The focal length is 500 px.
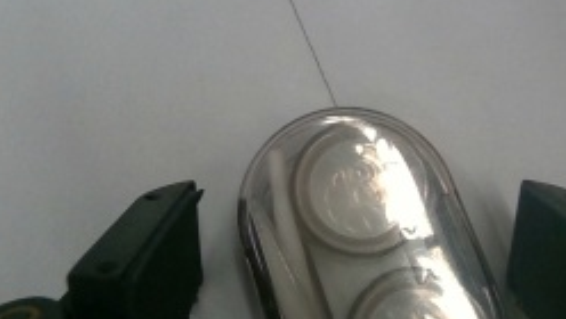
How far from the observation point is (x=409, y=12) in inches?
4.82

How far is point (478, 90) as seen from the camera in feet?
0.375

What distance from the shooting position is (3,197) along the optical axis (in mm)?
119

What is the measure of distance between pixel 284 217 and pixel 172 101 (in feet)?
0.158

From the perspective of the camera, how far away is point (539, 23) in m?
0.117

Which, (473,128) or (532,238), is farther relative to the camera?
(473,128)

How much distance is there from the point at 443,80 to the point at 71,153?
0.090 metres

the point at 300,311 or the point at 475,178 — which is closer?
the point at 300,311

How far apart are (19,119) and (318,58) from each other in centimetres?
7.4

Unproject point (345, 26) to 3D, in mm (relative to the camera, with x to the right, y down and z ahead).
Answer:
(16, -33, 123)

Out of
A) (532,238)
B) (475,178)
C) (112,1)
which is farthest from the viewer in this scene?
(112,1)

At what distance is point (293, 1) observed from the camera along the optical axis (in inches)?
4.99

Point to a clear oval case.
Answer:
(366, 270)

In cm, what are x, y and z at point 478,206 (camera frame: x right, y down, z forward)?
(4.3, 1.0, 10.6)

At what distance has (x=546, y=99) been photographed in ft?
0.367

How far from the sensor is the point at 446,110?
11.4 cm

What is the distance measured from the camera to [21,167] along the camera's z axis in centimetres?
12.1

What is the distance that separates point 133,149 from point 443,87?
74 millimetres
